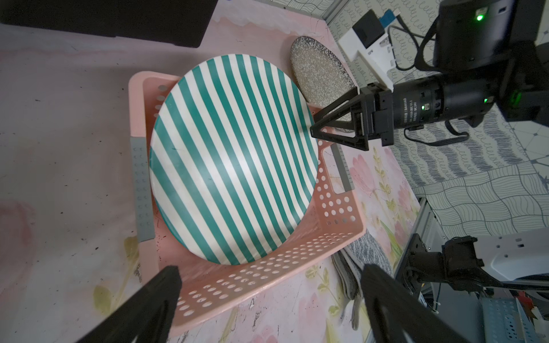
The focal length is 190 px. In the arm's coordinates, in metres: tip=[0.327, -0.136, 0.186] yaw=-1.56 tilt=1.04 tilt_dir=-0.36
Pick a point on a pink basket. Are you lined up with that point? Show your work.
Pink basket: at (218, 286)
Going straight down, the gripper lands at: (195, 273)
Offset right in the image ≈ 0.018 m
Offset up in the image ≈ -0.012 m
Image right, in the arm's axes = (cos(yaw), sin(yaw)) = (cos(-1.56), sin(-1.56)) = (0.011, -1.000)
Image up, in the arm's axes = (-sin(yaw), cos(yaw)) = (1.000, 0.011)
Move = offset right × image right + offset up × image up = 0.018 × (0.011, -1.000) + (-0.012) × (1.000, 0.011) = (-0.012, -0.018) m
Target = tip + move = (0.327, -0.136) + (-0.012, -0.018) = (0.315, -0.154) m
Length of the move = √((-0.012)² + (-0.018)²) = 0.022 m
Lined up (within 0.02 m)? 0.022 ≥ 0.02, so no
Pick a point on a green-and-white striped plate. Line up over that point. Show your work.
Green-and-white striped plate: at (233, 159)
Going straight down, the gripper lands at: (195, 273)
Offset right in the image ≈ 0.014 m
Offset up in the image ≈ 0.119 m
Image right, in the arm's axes = (cos(yaw), sin(yaw)) = (cos(-1.56), sin(-1.56)) = (0.011, -1.000)
Image up, in the arm's axes = (-sin(yaw), cos(yaw)) = (1.000, 0.011)
Move = offset right × image right + offset up × image up = 0.014 × (0.011, -1.000) + 0.119 × (1.000, 0.011) = (0.119, -0.013) m
Target = tip + move = (0.327, -0.136) + (0.119, -0.013) = (0.446, -0.149) m
Length of the move = √(0.119² + (-0.013)²) = 0.120 m
Lined up to begin with (within 0.02 m)? 0.120 ≥ 0.02, so no
